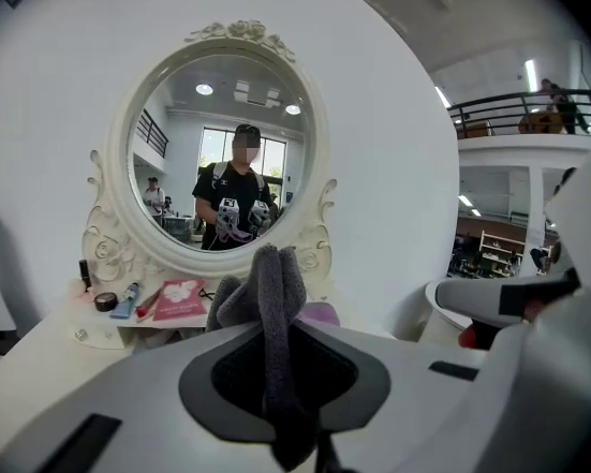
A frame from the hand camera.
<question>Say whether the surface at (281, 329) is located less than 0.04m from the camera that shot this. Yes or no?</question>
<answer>no</answer>
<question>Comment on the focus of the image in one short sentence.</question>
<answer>The image is somewhat soft, and the parts of the gripper closest to the camera are blurry.</answer>
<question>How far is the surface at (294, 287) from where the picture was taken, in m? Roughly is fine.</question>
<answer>approx. 0.10m</answer>
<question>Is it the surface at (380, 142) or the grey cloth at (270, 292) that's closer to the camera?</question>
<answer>the grey cloth at (270, 292)</answer>
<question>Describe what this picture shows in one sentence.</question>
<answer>A gripper-mounted camera views a grey cloth in front of an ornate white vanity with an oval mirror, which reflects a person in a black cap and dark shirt holding devices, with small items on the vanity and a balcony in the background.</answer>
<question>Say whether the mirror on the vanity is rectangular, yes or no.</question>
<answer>No, it is oval.</answer>
